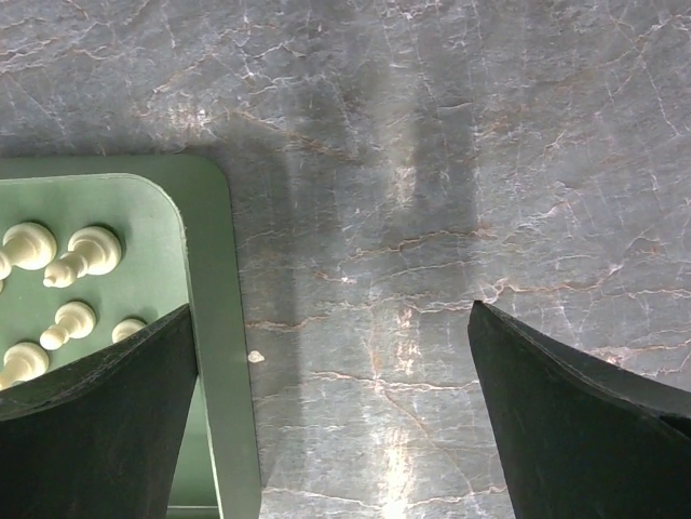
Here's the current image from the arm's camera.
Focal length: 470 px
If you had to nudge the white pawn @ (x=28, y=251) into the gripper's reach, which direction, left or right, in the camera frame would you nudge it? Right.
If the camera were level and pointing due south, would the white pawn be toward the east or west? East.
